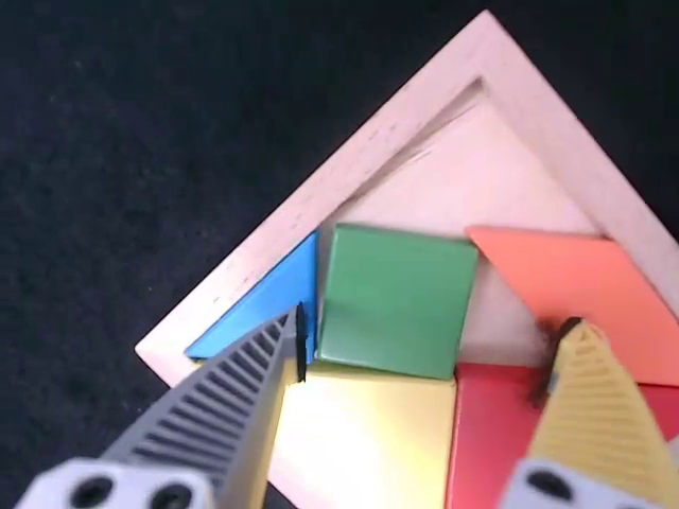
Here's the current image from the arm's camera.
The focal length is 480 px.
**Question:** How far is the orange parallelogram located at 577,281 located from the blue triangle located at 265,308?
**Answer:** 7.7 centimetres

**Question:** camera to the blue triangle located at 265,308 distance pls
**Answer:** 12.4 centimetres

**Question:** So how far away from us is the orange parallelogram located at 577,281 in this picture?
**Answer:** 11.8 centimetres

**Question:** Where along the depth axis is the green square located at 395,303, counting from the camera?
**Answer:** 12.2 centimetres

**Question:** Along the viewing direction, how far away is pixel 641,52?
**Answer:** 10.6 centimetres

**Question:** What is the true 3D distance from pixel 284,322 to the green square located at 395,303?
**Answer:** 2.8 centimetres

